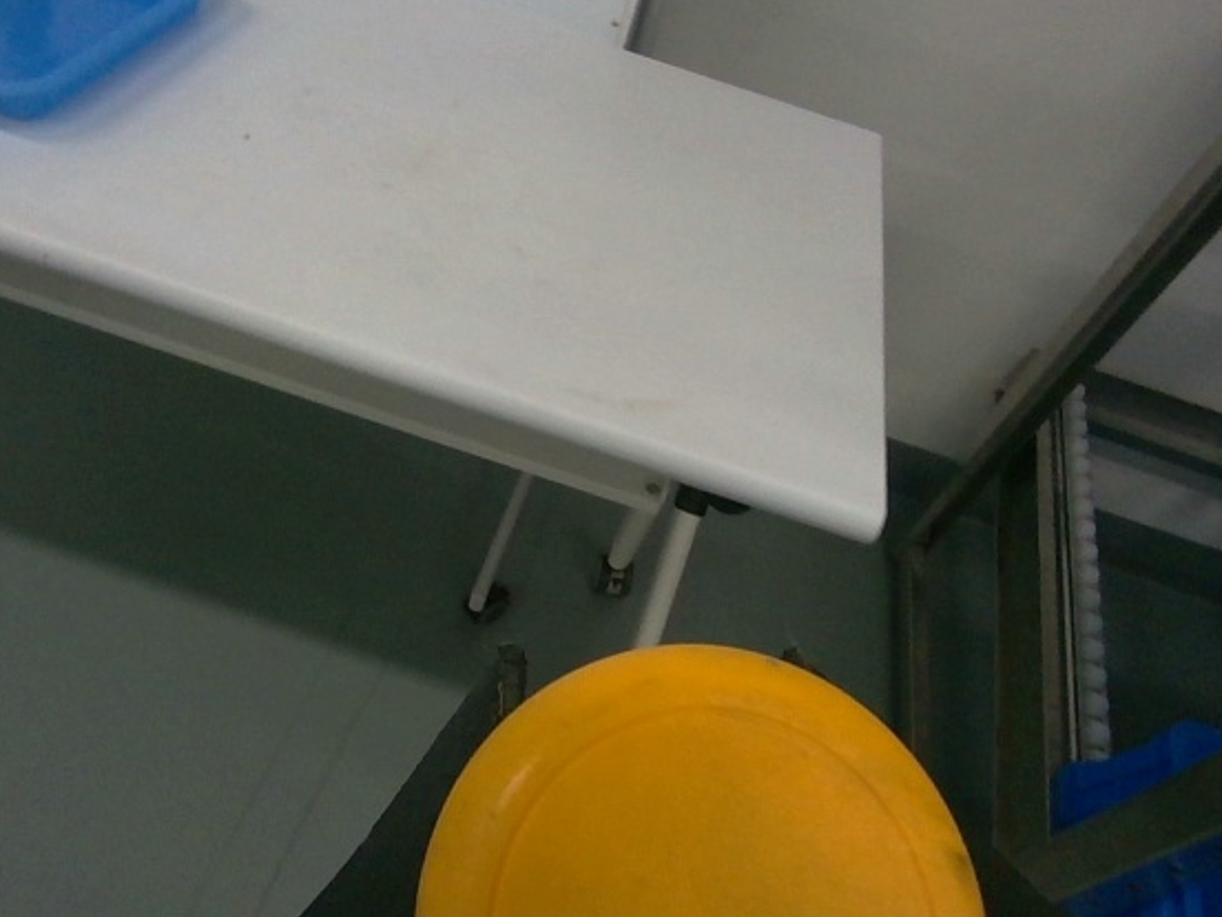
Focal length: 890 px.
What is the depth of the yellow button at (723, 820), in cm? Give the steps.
Actual span ≈ 4.0 cm
Endpoints: (439, 820), (953, 820)
Span in pixels = 953 - 439 = 514 px
Distance = focal length · actual span / span in pixels = 890 · 4.0 / 514 = 6.9 cm
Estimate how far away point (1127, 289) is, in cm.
99.7
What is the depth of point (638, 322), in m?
0.554
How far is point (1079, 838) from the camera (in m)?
0.779
